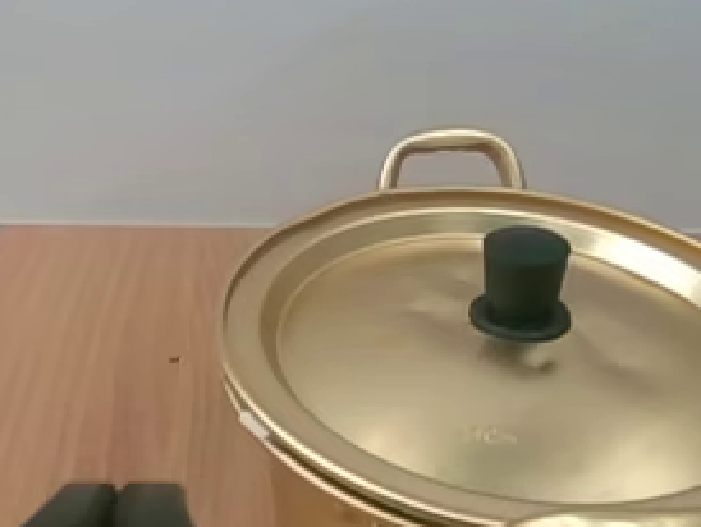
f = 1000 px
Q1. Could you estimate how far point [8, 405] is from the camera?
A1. approx. 358 millimeters

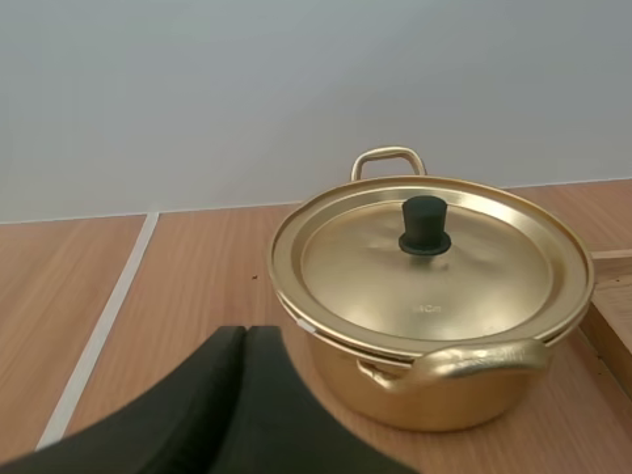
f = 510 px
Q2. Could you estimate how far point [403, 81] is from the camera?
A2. approx. 436 millimeters

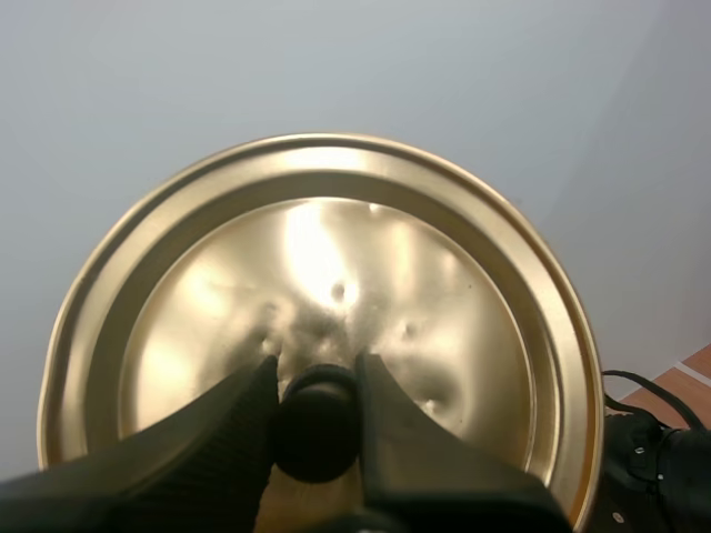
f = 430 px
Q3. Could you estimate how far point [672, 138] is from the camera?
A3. approx. 518 millimeters

